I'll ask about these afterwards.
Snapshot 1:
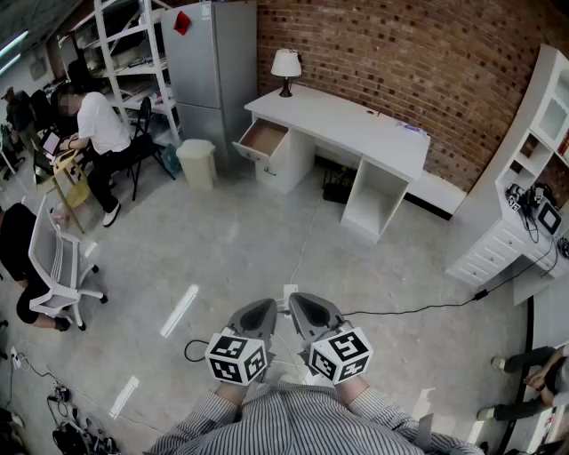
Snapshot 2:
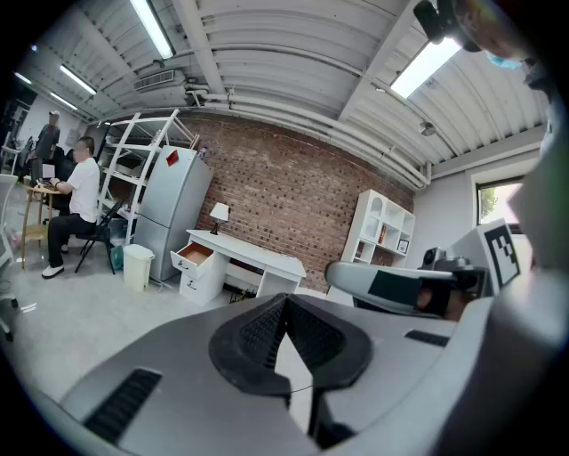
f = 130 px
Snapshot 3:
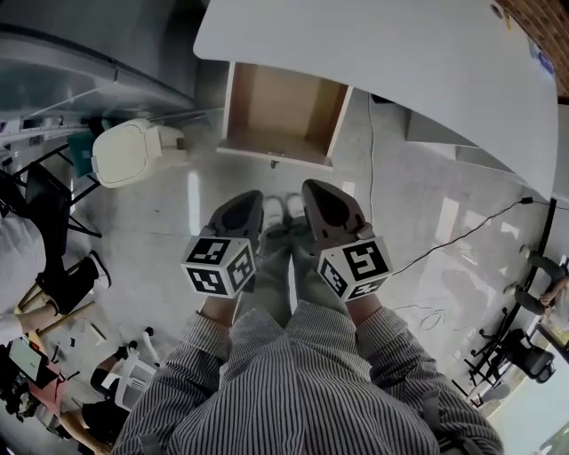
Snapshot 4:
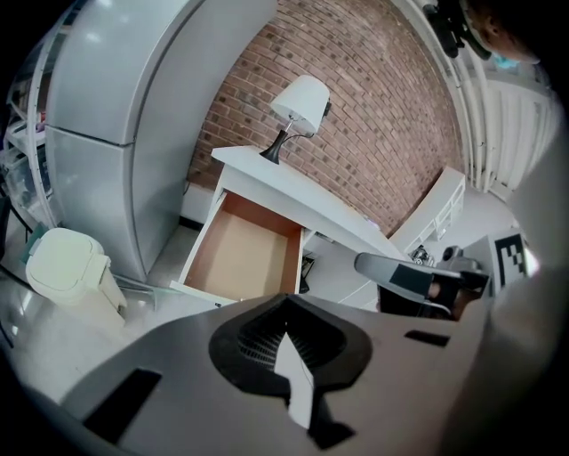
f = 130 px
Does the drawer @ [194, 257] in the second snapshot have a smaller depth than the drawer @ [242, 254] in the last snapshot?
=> no
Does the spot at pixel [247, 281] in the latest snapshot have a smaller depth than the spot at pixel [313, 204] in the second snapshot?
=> yes
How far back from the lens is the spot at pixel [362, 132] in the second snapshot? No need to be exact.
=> roughly 5 ft
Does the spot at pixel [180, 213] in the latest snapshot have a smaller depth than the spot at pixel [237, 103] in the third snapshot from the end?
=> yes
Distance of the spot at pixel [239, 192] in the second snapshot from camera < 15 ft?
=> yes
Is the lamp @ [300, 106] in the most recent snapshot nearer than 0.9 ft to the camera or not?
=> no
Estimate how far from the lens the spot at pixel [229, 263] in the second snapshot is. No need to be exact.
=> roughly 5 ft
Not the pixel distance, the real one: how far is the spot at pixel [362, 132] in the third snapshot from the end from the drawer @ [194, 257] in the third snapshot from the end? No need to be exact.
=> roughly 9 ft
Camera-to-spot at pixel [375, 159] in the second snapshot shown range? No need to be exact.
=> roughly 6 ft
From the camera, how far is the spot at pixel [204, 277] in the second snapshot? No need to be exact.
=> roughly 4 ft
